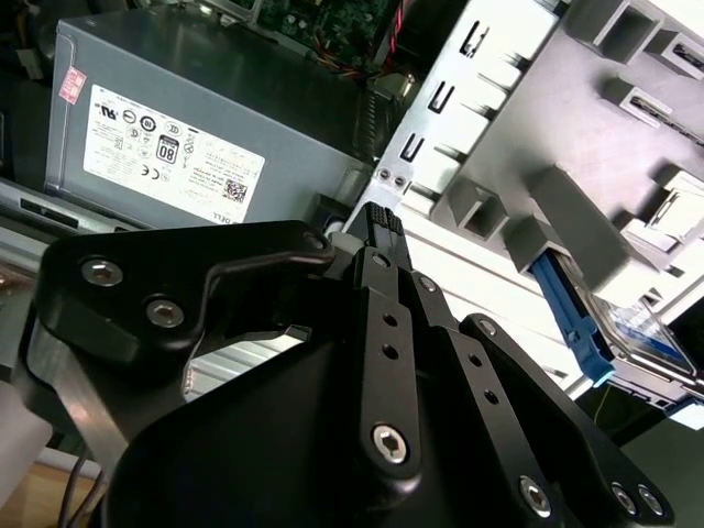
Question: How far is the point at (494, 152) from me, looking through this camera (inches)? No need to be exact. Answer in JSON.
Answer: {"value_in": 14}

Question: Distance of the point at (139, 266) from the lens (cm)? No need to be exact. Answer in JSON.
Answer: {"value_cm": 8}

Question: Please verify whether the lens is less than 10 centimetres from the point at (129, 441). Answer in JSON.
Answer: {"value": true}

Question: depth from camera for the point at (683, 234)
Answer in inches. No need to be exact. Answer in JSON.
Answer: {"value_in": 14}

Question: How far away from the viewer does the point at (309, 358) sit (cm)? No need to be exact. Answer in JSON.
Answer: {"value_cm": 9}

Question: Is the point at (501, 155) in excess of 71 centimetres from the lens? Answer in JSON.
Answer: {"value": false}

